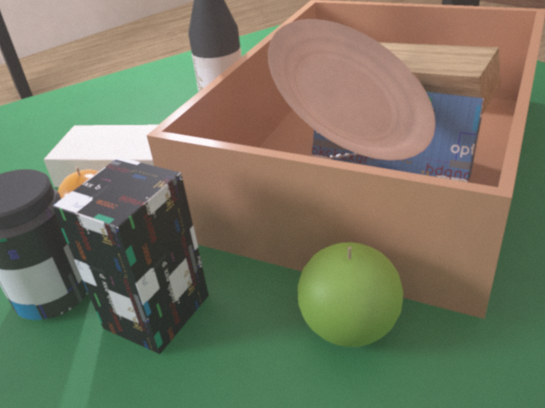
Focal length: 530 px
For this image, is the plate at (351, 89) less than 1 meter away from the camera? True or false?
true
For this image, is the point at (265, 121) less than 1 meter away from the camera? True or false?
true
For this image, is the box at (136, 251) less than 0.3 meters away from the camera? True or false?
false
